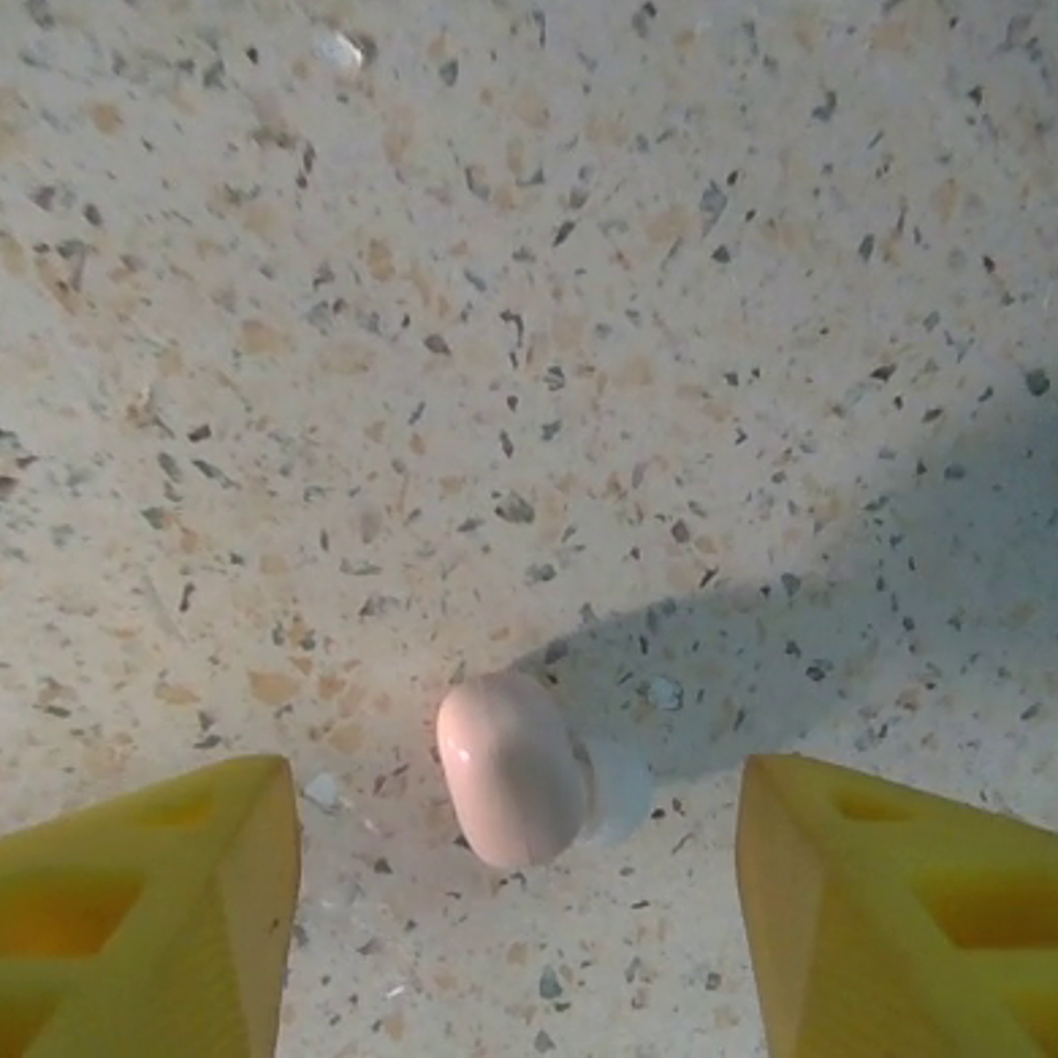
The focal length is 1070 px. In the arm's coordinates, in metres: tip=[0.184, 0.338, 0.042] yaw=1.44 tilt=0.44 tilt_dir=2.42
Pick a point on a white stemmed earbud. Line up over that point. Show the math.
White stemmed earbud: at (538, 788)
Going straight down, the gripper lands at: (473, 734)
Offset right in the picture ≈ 0.007 m
Offset up in the picture ≈ -0.005 m
Picture right, in the arm's axes = (cos(yaw), sin(yaw)) = (cos(1.44), sin(1.44)) = (0.130, 0.991)
Picture up, in the arm's axes = (-sin(yaw), cos(yaw)) = (-0.991, 0.130)
Move = offset right * picture right + offset up * picture up = 0.007 * (0.130, 0.991) + (-0.005) * (-0.991, 0.130) = (0.006, 0.006) m
New position = tip + move = (0.184, 0.338) + (0.006, 0.006) = (0.190, 0.344) m
Distance to move = sqrt(0.006^2 + 0.006^2) = 0.008 m
Lined up to begin with (within 0.02 m)? 0.008 < 0.02, so yes
